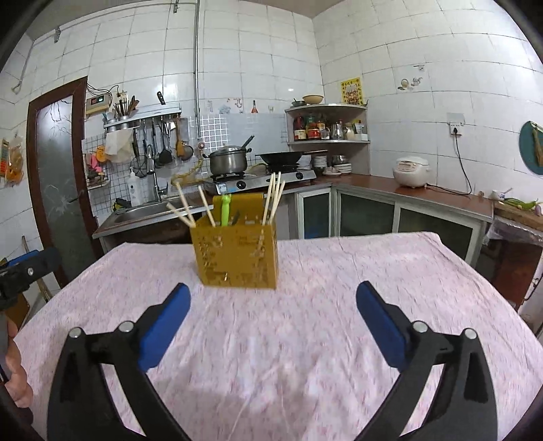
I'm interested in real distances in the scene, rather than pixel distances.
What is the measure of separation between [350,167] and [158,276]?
187.0cm

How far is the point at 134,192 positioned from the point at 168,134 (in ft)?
1.569

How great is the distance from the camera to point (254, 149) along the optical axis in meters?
1.706

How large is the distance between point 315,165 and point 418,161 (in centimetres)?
101.6

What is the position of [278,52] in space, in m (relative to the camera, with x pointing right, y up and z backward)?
(0.063, 1.673, -1.539)

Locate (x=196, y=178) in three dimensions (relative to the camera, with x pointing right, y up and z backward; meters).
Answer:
(-0.576, 0.342, -1.502)

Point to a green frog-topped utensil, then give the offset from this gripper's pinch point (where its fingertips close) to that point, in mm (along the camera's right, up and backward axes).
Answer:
[226, 210], offset (-91, 60, -273)

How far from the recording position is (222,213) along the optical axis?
40.3cm

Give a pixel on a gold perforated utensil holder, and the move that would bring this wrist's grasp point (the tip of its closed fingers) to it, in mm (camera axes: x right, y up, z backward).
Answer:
[238,258], offset (-62, -27, -240)

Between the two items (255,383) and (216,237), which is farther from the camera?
(216,237)

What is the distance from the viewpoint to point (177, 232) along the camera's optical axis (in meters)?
1.069

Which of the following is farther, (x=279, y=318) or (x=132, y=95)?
(x=132, y=95)

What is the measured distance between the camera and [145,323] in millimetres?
66

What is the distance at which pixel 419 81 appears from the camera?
40.01 inches

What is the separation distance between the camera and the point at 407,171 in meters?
1.085

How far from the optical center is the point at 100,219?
1192 millimetres

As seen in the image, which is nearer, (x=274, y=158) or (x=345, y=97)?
(x=274, y=158)

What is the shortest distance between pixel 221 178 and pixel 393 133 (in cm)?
141.3

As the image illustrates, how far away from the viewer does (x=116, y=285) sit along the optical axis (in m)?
0.380
